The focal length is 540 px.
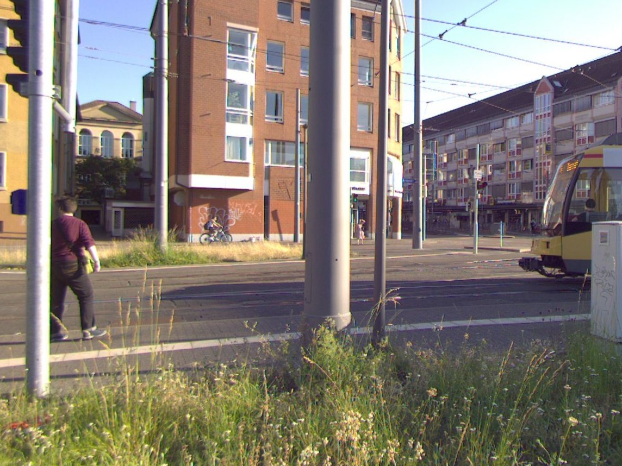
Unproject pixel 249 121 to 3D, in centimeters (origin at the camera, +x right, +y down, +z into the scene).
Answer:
(-392, -690, 3542)

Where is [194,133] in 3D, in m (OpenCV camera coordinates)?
(-6.95, -5.80, 33.80)

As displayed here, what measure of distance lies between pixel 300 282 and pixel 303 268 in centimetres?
14

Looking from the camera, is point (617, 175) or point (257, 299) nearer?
point (257, 299)

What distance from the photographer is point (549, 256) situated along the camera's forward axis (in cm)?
1083

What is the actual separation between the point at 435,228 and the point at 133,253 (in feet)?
140

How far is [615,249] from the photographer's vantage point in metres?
4.60

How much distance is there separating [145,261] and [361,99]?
25.8 metres

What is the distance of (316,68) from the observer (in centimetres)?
438

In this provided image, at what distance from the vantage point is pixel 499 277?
12076 millimetres

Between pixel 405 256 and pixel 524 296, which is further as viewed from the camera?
pixel 405 256

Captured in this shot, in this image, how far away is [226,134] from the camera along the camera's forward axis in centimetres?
3485

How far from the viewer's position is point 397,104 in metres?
43.4

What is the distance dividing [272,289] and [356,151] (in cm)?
2888

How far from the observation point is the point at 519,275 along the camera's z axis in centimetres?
1245

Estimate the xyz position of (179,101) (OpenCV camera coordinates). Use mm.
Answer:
(-7972, -7827, 34440)

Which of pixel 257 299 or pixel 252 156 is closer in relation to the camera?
pixel 257 299

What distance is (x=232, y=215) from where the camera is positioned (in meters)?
35.8

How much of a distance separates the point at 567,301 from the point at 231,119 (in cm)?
2901

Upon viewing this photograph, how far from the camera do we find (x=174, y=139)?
34355 millimetres

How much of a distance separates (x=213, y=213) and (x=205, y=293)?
25931 mm

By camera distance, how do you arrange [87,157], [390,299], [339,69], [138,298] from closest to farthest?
[339,69] < [390,299] < [138,298] < [87,157]

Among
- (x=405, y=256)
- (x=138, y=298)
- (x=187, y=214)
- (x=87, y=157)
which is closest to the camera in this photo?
(x=138, y=298)
